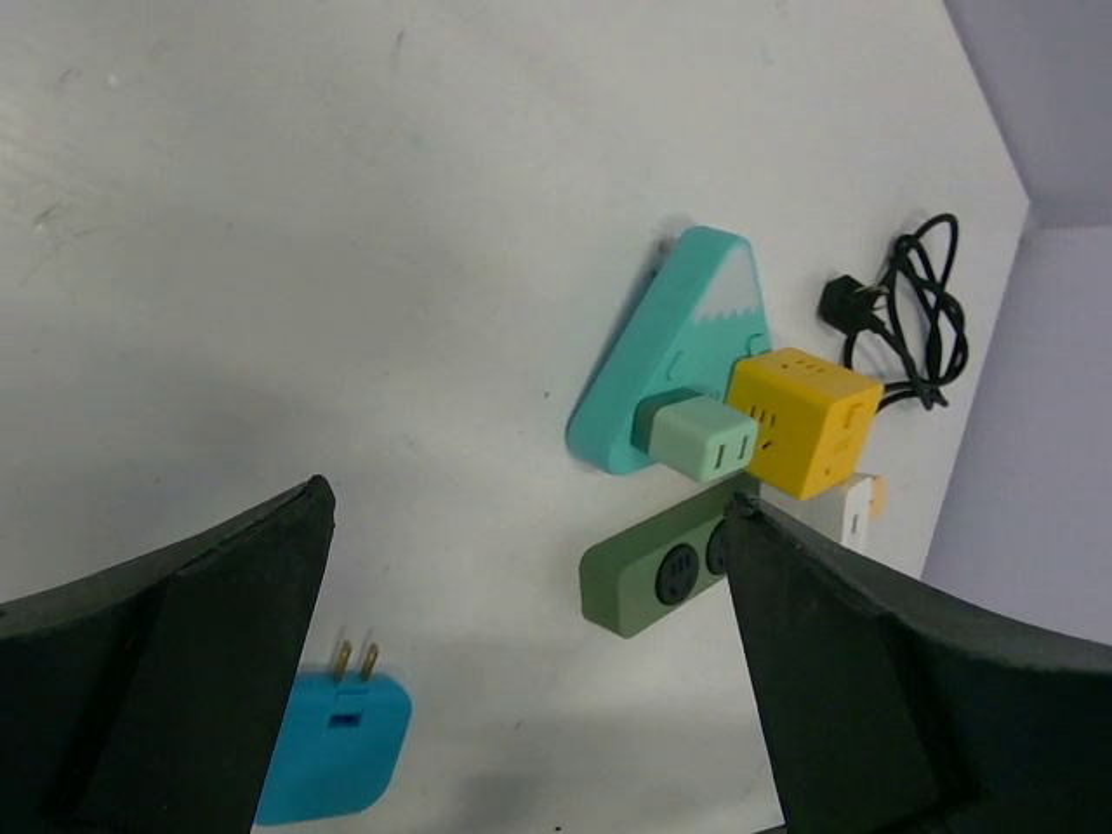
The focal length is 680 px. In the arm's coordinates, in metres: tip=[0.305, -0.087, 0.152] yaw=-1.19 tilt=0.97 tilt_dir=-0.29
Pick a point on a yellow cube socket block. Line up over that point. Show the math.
Yellow cube socket block: at (812, 407)
Where the gripper would land: (283, 415)
Error right in the image: about 0.226 m
Error up in the image: about -0.008 m
Image right, in the arm's axes = (cos(yaw), sin(yaw)) = (cos(-1.19), sin(-1.19)) = (0.372, -0.928)
Image up, in the arm's axes = (-sin(yaw), cos(yaw)) = (0.928, 0.372)
Move = error right * image right + error up * image up = 0.226 * (0.372, -0.928) + (-0.008) * (0.928, 0.372) = (0.077, -0.213) m
Target = tip + move = (0.305, -0.087) + (0.077, -0.213) = (0.382, -0.300) m
Distance to move = sqrt(0.077^2 + (-0.213)^2) = 0.226 m
Lined up already (within 0.02 m)? 0.226 >= 0.02, so no
